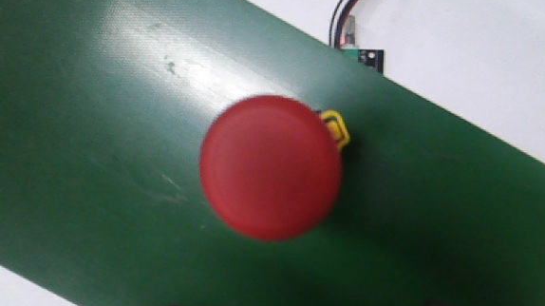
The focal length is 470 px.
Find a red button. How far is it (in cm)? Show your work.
Position in the image: (271, 162)
Endpoints: (230, 107), (310, 227)
Apparent size = √((310 - 230)² + (227 - 107)²) = 144 px
Real size ≈ 2.9 cm
Distance from the camera = focal length · real size / apparent size = 470 · 2.9 / 144 = 9.5 cm
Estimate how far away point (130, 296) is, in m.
0.20
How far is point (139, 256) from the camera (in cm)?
20.1
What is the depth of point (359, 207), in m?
0.20
